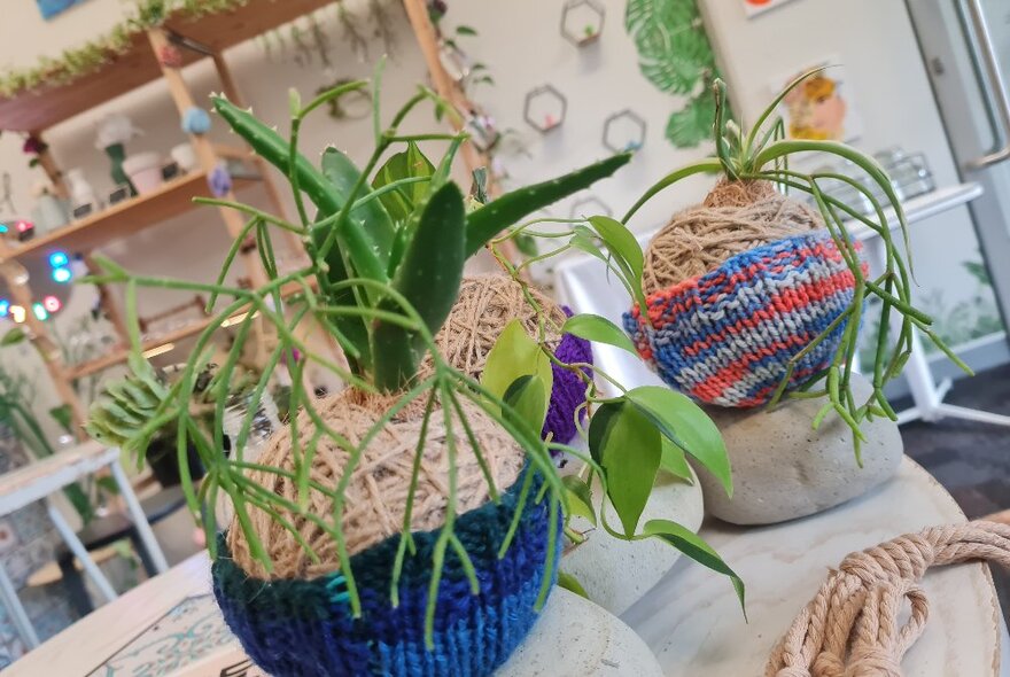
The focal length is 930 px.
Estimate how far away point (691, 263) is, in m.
0.492
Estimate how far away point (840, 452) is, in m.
0.508
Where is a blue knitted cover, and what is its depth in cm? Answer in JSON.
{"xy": [746, 320], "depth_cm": 47.5}
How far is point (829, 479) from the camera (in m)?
0.513
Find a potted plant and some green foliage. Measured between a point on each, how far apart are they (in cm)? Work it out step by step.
Potted plant: pixel (782, 313), depth ≈ 47.2 cm
Green foliage: pixel (836, 214), depth ≈ 43.3 cm
Gap in the image plane ≈ 4.7 cm
Depth gap = 47.2 - 43.3 = 3.9 cm
Straight-line distance = √(gap in the image plane² + depth gap²) = √(4.7² + 3.9²) = 6.1 cm
